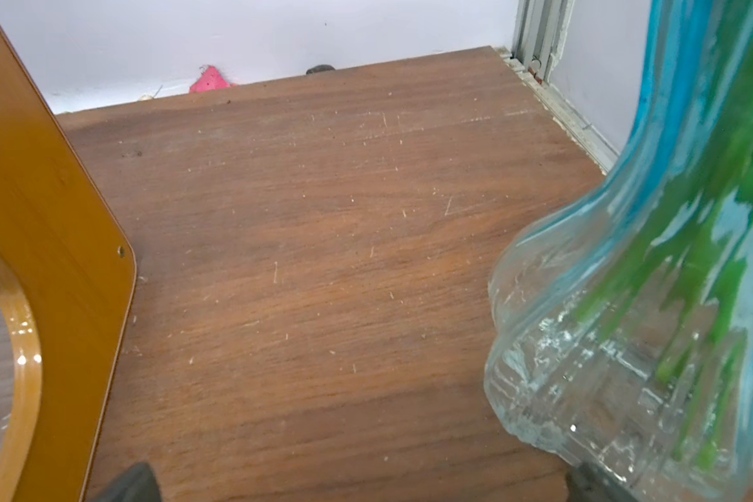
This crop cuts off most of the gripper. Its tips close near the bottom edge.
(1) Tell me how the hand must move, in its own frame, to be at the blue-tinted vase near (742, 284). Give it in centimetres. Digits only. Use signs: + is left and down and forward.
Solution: -10.2, -2.7, +3.7
